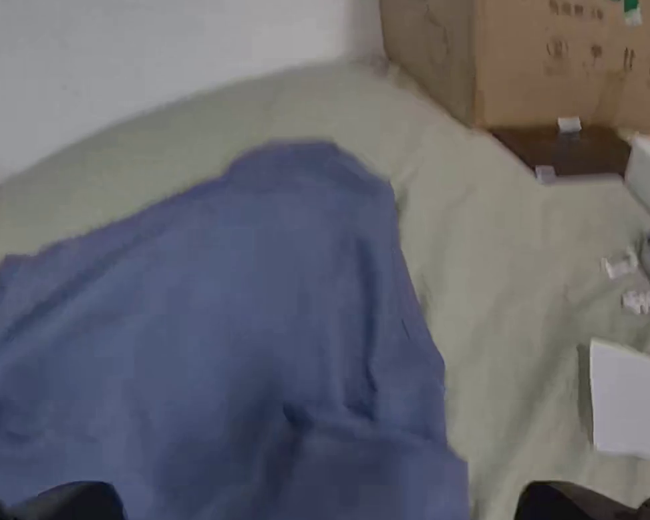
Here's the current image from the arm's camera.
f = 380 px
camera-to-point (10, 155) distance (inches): 39.0
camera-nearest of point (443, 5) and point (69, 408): point (69, 408)
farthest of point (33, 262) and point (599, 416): point (33, 262)
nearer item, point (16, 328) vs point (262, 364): point (262, 364)
